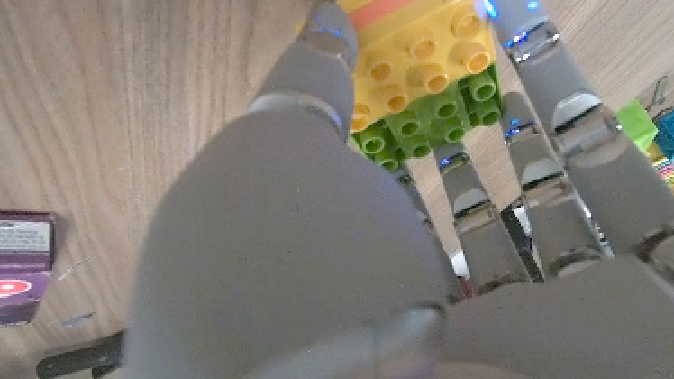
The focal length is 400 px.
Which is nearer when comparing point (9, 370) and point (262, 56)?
point (262, 56)

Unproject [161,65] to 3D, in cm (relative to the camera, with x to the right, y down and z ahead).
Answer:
(-7.8, -5.2, 19.6)

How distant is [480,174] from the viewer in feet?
1.31

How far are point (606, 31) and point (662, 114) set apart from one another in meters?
0.43

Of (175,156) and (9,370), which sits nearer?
(175,156)

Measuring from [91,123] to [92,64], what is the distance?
3.7 centimetres

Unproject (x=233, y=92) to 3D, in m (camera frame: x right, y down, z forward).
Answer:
(-0.052, -0.047, 0.220)

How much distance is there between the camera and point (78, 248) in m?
0.30

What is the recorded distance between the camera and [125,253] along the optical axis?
1.079 ft

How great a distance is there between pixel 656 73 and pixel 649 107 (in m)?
0.25

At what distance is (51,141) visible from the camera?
218 millimetres

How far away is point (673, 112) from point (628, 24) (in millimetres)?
440

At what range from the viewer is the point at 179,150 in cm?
24.7

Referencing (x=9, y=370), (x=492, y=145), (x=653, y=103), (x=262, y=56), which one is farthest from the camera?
(x=653, y=103)

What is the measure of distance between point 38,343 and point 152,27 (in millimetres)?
365

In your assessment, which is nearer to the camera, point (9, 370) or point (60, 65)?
point (60, 65)

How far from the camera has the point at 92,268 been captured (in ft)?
1.09

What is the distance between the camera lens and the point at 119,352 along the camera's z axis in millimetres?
454

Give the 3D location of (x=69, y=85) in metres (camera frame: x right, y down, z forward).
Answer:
(-0.113, -0.042, 0.194)

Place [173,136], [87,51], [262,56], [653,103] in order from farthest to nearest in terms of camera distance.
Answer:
[653,103], [173,136], [262,56], [87,51]

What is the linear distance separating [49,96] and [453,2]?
0.579 ft

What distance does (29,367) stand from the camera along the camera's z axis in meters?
0.46

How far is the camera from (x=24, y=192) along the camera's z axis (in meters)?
0.24
